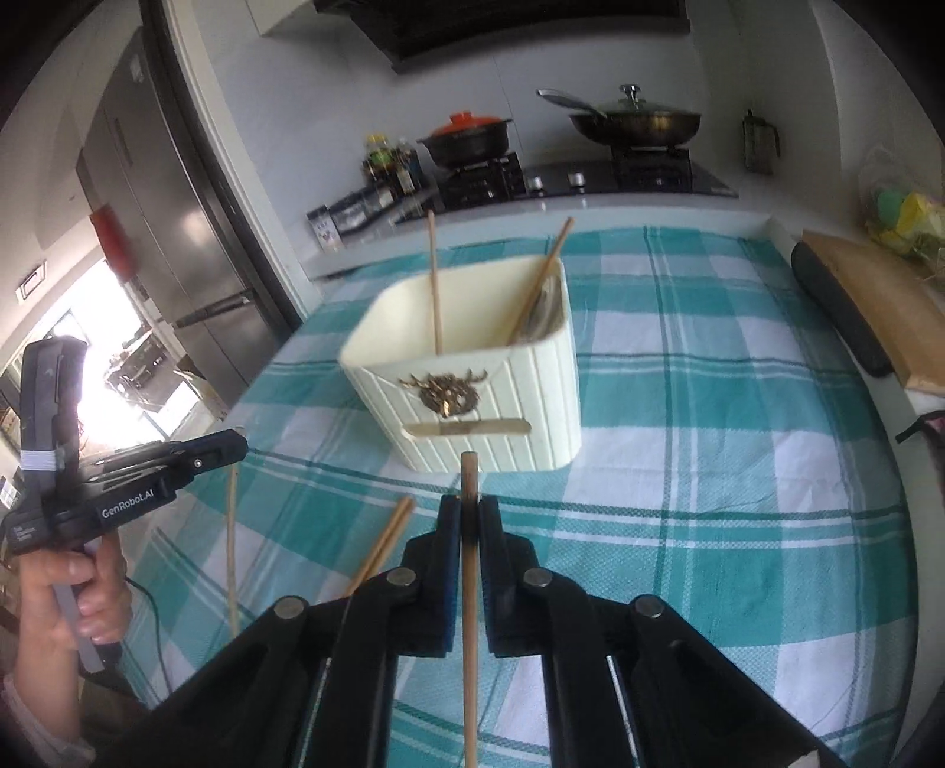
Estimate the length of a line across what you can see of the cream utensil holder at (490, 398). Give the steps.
Physical span ≈ 14.9 cm
Edges: (352, 383), (575, 359)
Span in pixels = √((575 - 352)² + (383 - 359)²) = 224 px
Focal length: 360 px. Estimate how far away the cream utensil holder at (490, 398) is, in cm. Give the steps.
Distance = focal length · physical span / span in pixels = 360 · 14.9 / 224 = 23.9 cm
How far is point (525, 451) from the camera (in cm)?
26.4
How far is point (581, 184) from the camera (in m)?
0.602
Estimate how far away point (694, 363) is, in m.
0.304
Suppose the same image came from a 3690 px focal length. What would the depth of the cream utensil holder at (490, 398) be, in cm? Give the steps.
Distance = focal length · physical span / span in pixels = 3690 · 14.9 / 224 = 245.5 cm
